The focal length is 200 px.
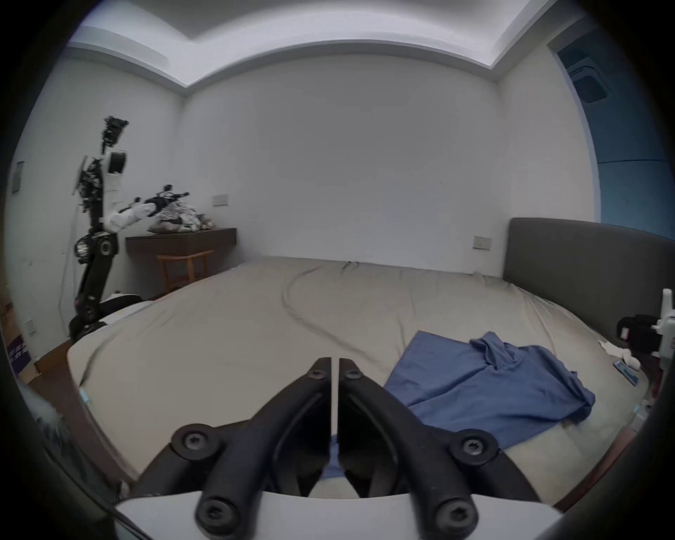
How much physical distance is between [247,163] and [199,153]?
641 mm

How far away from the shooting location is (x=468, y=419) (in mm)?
242

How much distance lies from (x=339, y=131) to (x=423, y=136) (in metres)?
0.623

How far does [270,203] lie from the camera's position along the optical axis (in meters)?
1.443

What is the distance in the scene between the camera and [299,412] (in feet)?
0.201

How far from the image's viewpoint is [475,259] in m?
1.329

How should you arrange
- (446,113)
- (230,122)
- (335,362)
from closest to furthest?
1. (335,362)
2. (446,113)
3. (230,122)

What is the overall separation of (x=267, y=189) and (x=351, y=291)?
1.086 m

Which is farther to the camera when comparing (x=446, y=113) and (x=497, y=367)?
(x=446, y=113)

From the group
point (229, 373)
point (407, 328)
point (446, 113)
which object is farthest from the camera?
point (446, 113)

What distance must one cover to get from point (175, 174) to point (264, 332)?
212.1 cm

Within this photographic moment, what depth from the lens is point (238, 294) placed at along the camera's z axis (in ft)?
2.495

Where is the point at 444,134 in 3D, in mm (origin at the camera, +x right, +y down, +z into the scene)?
(804, -1025, 1137)

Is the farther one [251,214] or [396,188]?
[251,214]

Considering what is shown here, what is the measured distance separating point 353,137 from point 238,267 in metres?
1.208

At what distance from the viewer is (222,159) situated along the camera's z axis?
1.395 meters

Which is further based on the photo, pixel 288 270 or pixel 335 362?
pixel 288 270

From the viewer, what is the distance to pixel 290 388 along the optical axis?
0.075m

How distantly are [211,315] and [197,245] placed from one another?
0.797 metres

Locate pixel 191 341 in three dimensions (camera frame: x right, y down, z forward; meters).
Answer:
(-0.391, 0.190, 0.420)

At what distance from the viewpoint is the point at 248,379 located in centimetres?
34.2

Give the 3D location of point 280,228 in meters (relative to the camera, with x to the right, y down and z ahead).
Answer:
(-0.440, -0.329, 1.480)

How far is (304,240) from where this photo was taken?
4.855ft
